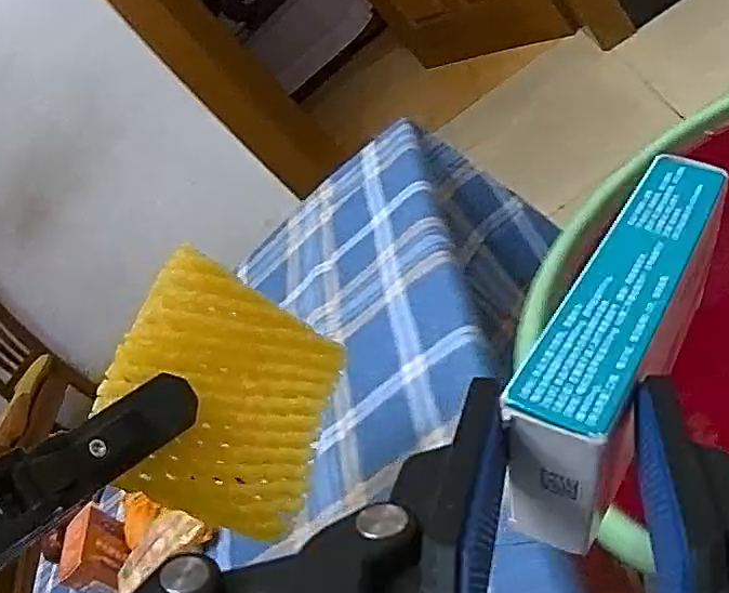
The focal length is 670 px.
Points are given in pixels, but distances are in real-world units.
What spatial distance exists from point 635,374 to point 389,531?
0.058m

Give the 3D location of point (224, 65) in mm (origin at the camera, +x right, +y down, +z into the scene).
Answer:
(-390, -575, 1638)

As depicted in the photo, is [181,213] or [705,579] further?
[181,213]

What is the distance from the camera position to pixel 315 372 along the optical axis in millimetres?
240

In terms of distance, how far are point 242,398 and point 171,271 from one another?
4.8 cm

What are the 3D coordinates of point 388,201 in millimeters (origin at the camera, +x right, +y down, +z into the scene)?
(16, -62, 439)

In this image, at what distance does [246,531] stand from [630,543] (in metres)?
0.126

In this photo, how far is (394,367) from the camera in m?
0.324

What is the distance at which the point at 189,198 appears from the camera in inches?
71.86

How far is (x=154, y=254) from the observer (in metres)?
1.934

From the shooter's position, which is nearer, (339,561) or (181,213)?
(339,561)

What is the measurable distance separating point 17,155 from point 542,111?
1.493 metres

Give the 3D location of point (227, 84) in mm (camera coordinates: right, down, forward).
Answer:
(-371, -519, 1624)

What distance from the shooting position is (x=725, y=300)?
337 millimetres

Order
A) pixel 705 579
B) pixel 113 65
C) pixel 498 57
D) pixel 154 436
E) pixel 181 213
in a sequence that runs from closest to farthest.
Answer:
pixel 705 579
pixel 154 436
pixel 113 65
pixel 181 213
pixel 498 57

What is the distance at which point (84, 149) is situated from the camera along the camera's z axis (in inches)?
68.20

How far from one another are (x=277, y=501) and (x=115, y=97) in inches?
65.72

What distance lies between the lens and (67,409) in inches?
88.56

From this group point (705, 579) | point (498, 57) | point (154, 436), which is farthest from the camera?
point (498, 57)

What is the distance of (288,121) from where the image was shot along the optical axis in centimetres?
178.6

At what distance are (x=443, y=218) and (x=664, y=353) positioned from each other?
26.5 centimetres

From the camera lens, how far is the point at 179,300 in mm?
219

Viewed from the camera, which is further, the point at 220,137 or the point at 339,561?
the point at 220,137
